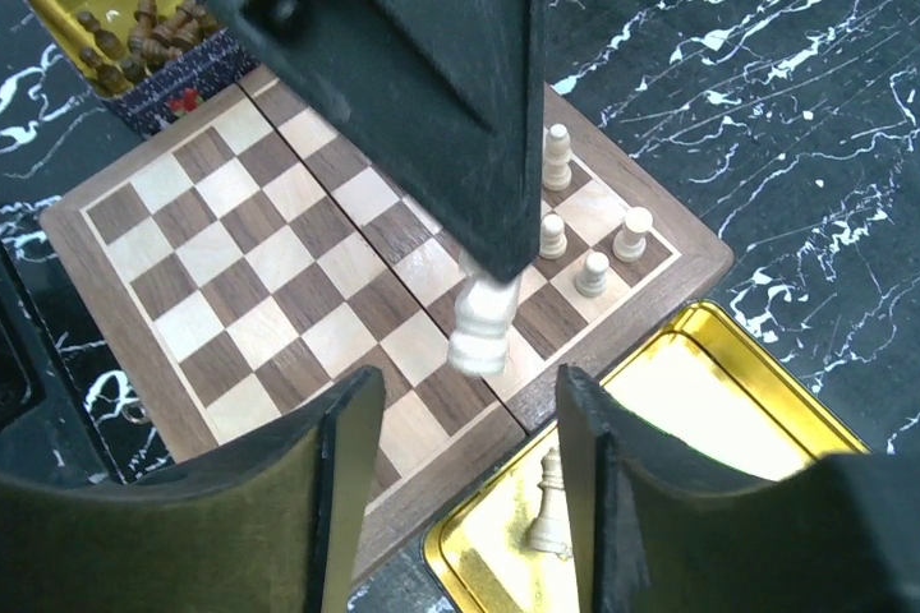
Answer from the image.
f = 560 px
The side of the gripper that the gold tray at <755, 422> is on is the right.
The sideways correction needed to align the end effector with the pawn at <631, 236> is 7.5 cm to the right.
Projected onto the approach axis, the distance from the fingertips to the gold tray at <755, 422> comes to 5.1 cm.
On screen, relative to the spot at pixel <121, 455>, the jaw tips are higher.
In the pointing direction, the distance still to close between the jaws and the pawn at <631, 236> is 11.6 cm.
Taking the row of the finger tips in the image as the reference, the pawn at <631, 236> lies above it.
